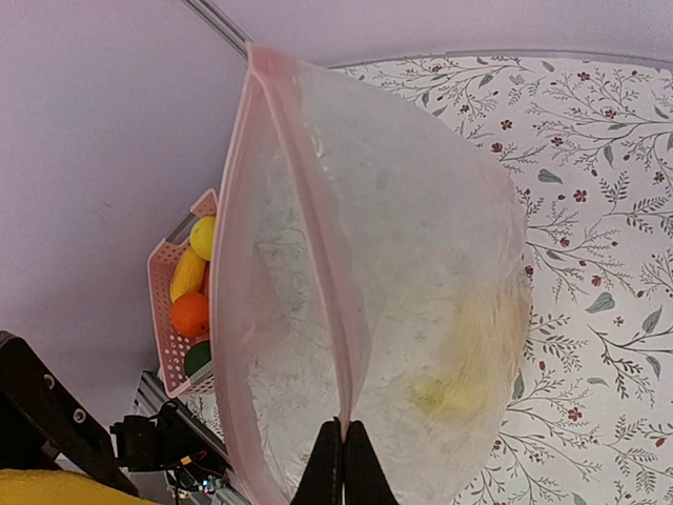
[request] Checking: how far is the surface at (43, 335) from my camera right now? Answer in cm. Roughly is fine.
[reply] 48 cm
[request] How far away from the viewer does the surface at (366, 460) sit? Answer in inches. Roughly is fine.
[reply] 3 in
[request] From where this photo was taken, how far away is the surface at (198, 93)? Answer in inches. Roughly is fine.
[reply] 26 in
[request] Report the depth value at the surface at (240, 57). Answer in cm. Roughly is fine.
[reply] 70 cm
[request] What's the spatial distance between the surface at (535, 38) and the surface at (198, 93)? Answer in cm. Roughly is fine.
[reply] 63 cm
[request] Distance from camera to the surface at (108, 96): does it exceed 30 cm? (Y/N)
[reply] Y
